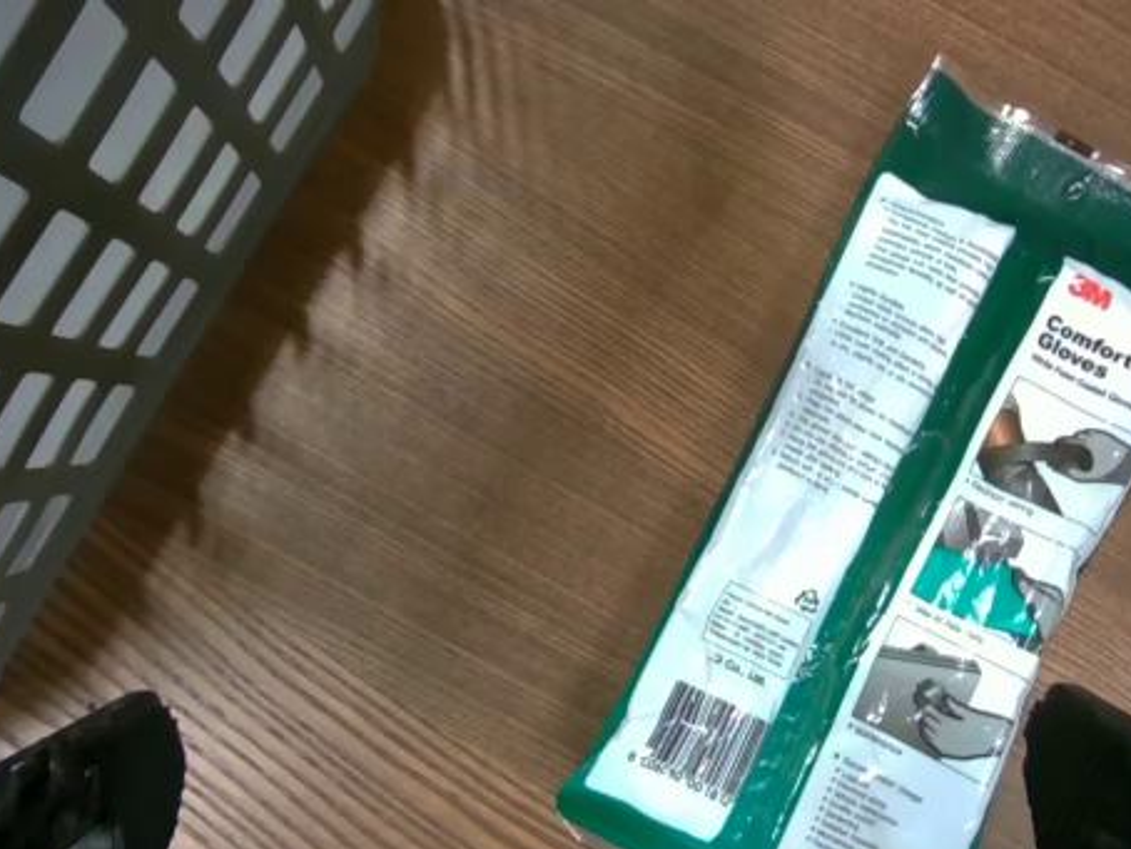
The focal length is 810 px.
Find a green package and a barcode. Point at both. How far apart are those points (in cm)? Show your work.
Green package: at (788, 773), depth ≈ 27.0 cm
Barcode: at (706, 738), depth ≈ 26.8 cm
Offset in the image plane ≈ 3.1 cm
Depth offset = 27.0 - 26.8 = 0.2 cm
Distance = √(offset in the image plane² + depth offset²) = √(3.1² + 0.2²) = 3.1 cm
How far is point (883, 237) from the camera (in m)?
0.285
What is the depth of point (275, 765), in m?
0.278
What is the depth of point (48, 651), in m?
0.277
